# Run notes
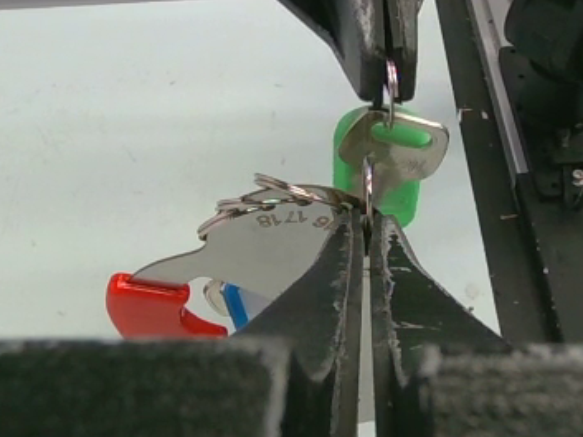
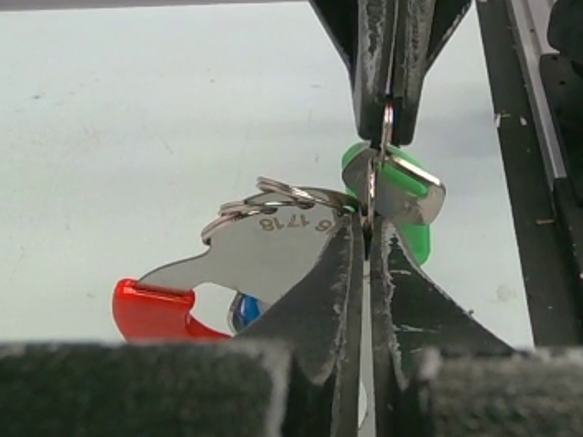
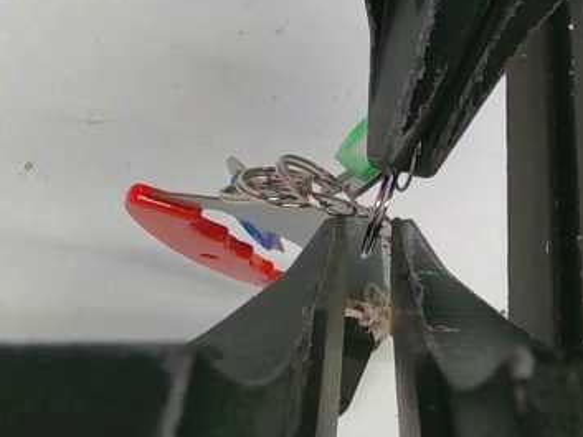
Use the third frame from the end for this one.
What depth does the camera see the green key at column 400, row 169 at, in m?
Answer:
0.158 m.
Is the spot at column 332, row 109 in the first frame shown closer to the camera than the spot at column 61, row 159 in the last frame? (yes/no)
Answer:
No.
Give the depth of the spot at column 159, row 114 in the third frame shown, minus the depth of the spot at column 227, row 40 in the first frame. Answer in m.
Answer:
-0.361 m.
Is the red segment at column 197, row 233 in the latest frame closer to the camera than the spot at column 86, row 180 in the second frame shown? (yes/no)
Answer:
Yes.
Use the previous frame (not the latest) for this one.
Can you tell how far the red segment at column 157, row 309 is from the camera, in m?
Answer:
0.189 m.
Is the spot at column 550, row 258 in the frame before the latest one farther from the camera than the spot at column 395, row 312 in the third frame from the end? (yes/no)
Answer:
Yes.
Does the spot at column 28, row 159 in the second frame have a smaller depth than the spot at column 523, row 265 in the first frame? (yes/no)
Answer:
No.
